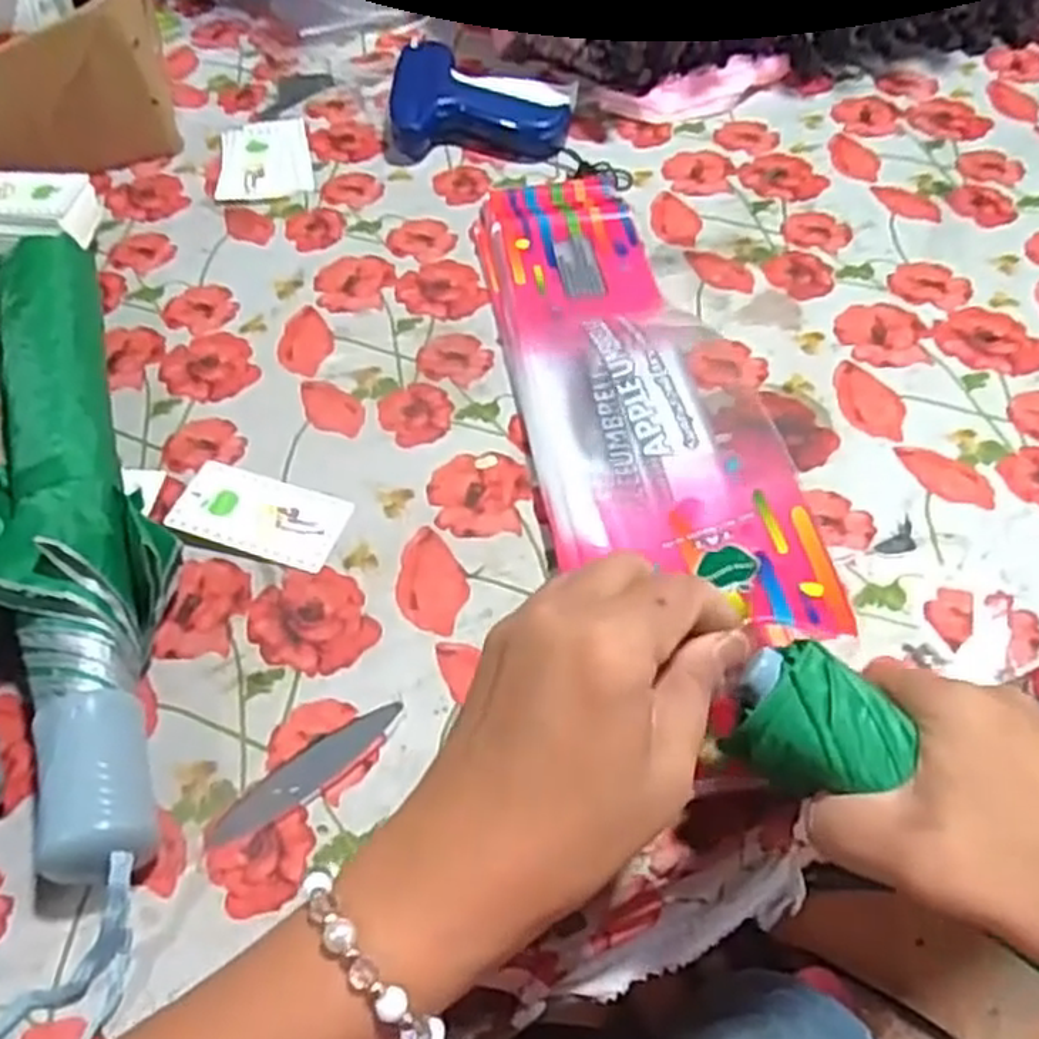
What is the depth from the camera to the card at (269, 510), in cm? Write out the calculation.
Edge pixels: (181, 493), (337, 541)
Physical span across the line of sight: about 7.4 cm
Span in the image = sqrt((337 - 181)^2 + (541 - 493)^2) = 163 px
Focal length: about 910 px
Distance = focal length * physical span / span in the image = 910 * 7.4 / 163 = 41.3 cm
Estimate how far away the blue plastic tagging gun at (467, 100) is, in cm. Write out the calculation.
Edge pixels: (388, 101), (572, 101)
Physical span across the line of sight: about 12.1 cm
Span in the image = 572 - 388 = 184 px
Distance = focal length * physical span / span in the image = 910 * 12.1 / 184 = 59.8 cm
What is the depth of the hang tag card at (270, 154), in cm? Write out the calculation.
Edge pixels: (217, 181), (314, 181)
Physical span across the line of sight: about 6.4 cm
Span in the image = 314 - 217 = 97 px
Distance = focal length * physical span / span in the image = 910 * 6.4 / 97 = 60.0 cm
